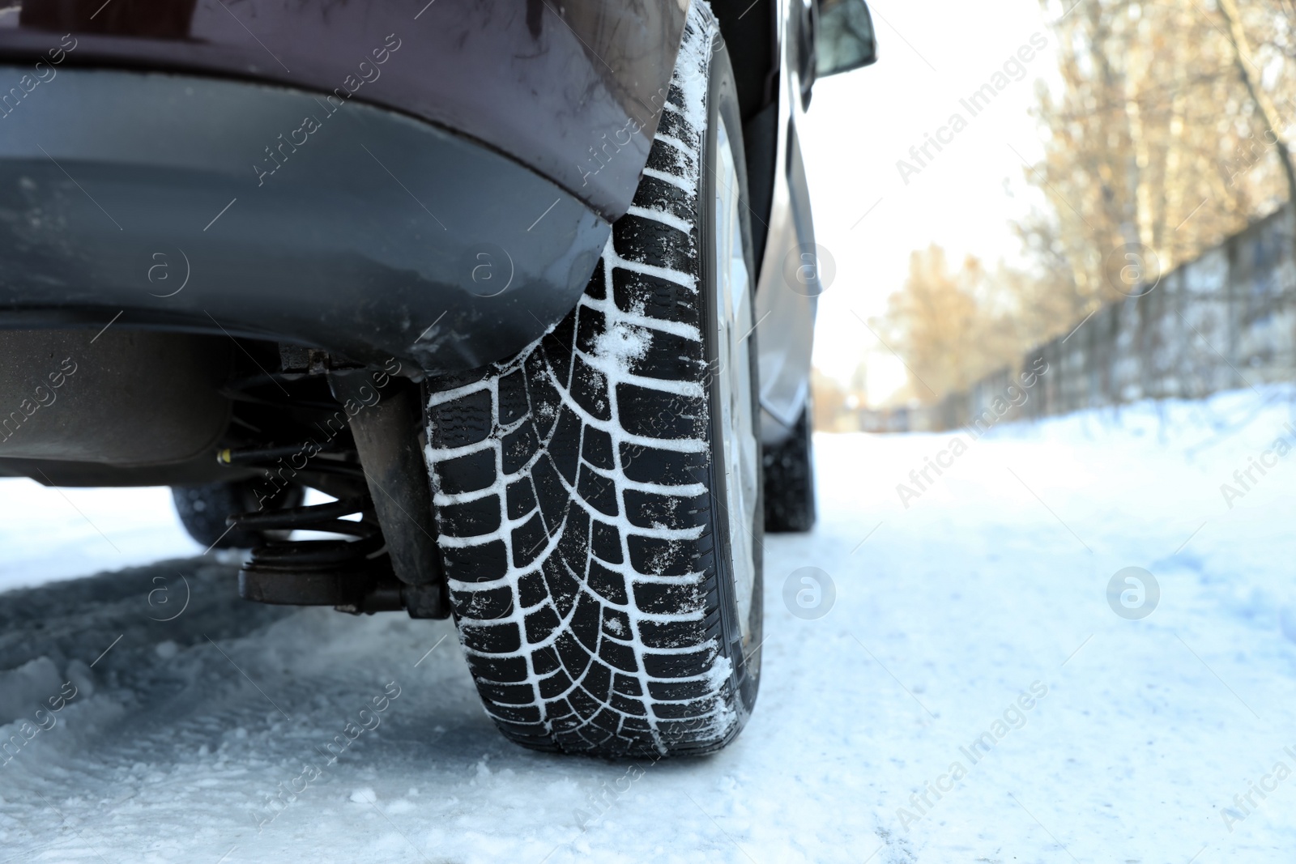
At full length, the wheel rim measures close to 47.7 cm.
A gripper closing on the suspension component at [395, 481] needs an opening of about 4.9 cm.
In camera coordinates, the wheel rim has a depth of 99.9 cm.
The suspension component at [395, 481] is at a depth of 90.5 cm.
